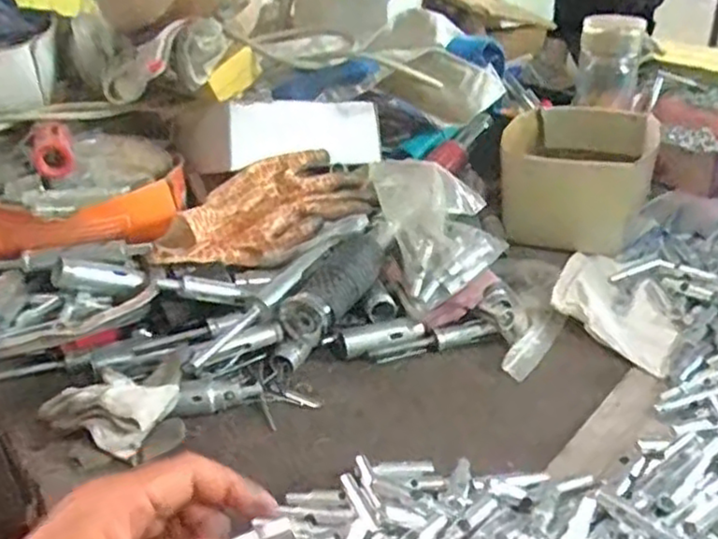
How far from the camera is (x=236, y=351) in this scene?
1.729ft

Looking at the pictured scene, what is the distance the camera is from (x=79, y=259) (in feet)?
1.75

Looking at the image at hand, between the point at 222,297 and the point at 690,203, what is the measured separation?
528 mm

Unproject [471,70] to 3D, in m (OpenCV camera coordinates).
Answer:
(0.112, -0.198, 0.692)

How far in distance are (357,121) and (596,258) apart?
0.883 feet

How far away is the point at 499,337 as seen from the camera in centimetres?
57.8

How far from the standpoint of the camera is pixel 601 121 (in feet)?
2.54

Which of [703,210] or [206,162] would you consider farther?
[703,210]

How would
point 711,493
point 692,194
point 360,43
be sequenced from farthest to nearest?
point 692,194, point 360,43, point 711,493

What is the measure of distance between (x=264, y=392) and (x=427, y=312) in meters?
0.15

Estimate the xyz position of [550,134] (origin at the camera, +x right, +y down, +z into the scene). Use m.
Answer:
(0.219, -0.155, 0.794)

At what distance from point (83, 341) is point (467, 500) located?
12.20 inches

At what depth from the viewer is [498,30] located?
1.03 metres

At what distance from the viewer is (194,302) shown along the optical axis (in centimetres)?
54.5

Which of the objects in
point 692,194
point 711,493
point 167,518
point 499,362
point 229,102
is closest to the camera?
point 167,518

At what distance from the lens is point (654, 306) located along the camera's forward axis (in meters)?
0.61

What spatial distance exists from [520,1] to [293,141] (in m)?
0.57

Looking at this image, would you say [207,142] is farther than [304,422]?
Yes

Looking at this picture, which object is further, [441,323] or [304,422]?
[441,323]

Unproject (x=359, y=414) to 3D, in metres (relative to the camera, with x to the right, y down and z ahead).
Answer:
(0.000, 0.108, 0.517)

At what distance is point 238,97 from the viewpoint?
637 millimetres

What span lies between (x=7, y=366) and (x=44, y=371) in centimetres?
2.6

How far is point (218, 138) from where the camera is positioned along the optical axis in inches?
24.52
